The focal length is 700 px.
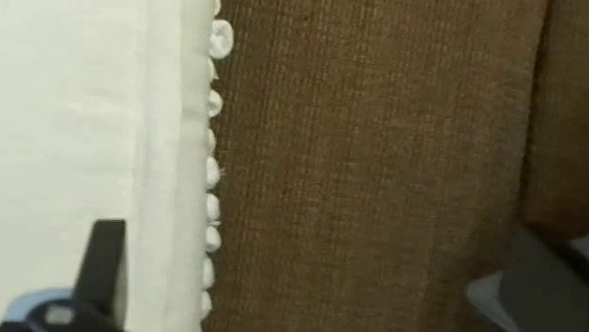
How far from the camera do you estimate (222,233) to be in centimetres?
43.8

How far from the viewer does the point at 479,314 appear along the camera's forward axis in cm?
49.6

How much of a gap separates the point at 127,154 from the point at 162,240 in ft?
0.141

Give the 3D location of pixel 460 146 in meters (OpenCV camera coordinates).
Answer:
(0.106, -0.012, 0.484)

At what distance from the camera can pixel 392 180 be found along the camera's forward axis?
47.2cm

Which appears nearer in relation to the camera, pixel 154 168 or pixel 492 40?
pixel 154 168

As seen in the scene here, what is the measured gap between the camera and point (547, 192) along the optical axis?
50.4cm

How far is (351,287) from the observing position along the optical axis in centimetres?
46.8

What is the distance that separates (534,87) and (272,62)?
0.603 ft

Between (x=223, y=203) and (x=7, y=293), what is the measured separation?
0.170 metres

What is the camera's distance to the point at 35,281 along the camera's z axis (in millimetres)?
293

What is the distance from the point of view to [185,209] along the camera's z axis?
328mm

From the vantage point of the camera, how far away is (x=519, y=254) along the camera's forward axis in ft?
0.537

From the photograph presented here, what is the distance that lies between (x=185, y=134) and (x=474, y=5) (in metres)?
0.243

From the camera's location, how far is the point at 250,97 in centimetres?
44.1

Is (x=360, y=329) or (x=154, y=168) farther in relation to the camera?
(x=360, y=329)

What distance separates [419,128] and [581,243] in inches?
4.90

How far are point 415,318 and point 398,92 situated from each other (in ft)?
0.491

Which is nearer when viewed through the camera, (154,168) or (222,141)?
(154,168)

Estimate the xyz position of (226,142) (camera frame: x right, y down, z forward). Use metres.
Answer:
(-0.043, -0.015, 0.438)

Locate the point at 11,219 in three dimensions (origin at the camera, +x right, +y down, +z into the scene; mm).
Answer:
(-122, 23, 289)
